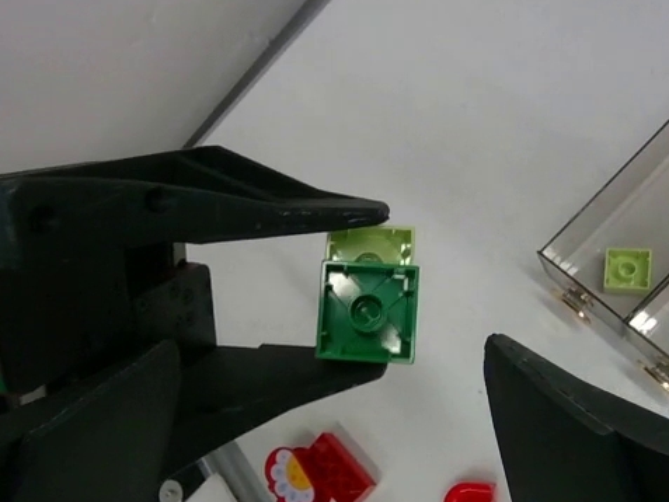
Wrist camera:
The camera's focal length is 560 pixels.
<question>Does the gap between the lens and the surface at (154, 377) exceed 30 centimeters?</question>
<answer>Nope</answer>
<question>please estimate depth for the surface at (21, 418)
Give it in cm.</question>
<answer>It's roughly 9.2 centimeters from the lens.</answer>
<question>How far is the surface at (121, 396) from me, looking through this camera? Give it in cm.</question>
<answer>11.1 centimeters or so.</answer>
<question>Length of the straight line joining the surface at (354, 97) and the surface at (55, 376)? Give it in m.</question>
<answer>About 0.510 meters apart.</answer>
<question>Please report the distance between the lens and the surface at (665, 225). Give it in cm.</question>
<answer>43.3 centimeters, roughly.</answer>
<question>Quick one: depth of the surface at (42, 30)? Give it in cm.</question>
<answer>The camera is 60.6 centimeters from the surface at (42, 30).</answer>
